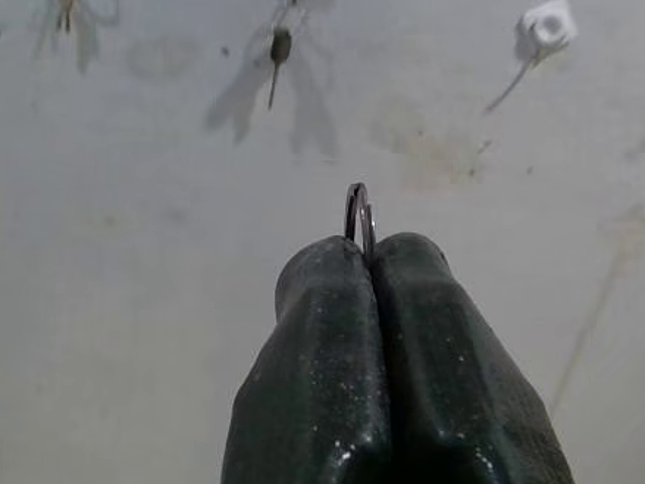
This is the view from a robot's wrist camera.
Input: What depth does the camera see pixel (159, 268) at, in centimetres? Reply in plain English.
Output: Along the camera's viewing axis, pixel (159, 268) is 67.4 cm out.
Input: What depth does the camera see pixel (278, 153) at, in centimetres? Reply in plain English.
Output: Along the camera's viewing axis, pixel (278, 153) is 61.9 cm out.
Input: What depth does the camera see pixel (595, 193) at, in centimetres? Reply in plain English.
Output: Along the camera's viewing axis, pixel (595, 193) is 61.5 cm out.
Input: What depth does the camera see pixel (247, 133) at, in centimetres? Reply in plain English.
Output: Along the camera's viewing axis, pixel (247, 133) is 61.4 cm out.
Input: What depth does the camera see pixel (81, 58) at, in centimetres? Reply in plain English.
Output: Along the camera's viewing axis, pixel (81, 58) is 60.3 cm out.
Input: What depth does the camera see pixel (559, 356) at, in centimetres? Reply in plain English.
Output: Along the camera's viewing axis, pixel (559, 356) is 67.5 cm out.
